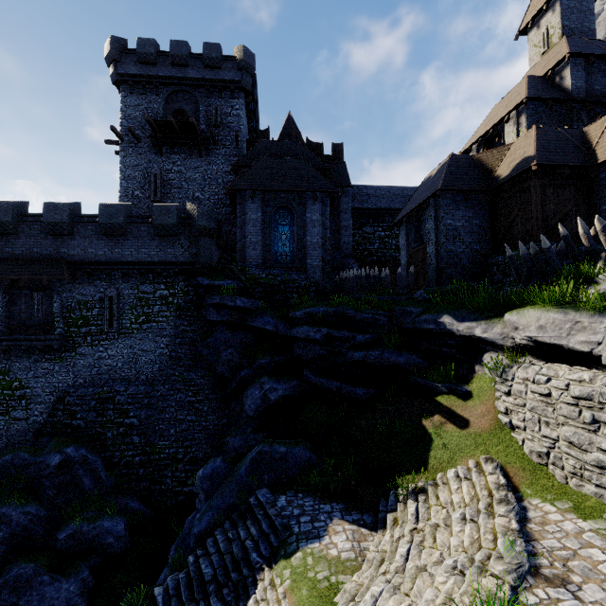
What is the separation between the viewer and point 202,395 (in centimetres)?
1805

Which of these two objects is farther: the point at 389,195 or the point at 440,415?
the point at 389,195

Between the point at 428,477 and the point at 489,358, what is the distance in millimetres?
4322

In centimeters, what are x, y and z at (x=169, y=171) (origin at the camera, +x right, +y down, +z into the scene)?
(-1084, -1061, 2452)

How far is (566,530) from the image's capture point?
611 centimetres

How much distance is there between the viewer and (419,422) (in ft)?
36.6

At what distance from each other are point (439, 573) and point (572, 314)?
6.69 meters

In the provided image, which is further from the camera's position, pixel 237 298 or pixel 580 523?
pixel 237 298

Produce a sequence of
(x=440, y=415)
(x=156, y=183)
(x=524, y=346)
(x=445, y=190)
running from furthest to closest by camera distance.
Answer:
(x=156, y=183) → (x=445, y=190) → (x=440, y=415) → (x=524, y=346)

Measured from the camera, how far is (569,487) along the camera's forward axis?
23.4 ft

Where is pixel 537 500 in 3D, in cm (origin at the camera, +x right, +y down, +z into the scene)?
(549, 462, 710)

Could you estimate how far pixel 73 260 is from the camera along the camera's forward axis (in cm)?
1781

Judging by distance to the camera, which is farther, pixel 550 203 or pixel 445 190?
pixel 445 190

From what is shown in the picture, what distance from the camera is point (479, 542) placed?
244 inches

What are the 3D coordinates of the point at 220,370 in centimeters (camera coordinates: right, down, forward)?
(-480, 392, 1755)

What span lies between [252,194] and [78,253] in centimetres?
1086

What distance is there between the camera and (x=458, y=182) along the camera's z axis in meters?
17.4

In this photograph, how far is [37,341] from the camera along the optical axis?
17.4 m

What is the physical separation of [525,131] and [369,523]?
2317 cm

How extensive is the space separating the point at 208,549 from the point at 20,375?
16.2 meters

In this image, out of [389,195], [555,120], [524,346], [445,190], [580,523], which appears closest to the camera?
[580,523]

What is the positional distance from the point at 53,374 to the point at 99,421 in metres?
3.98

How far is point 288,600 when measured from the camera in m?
6.90
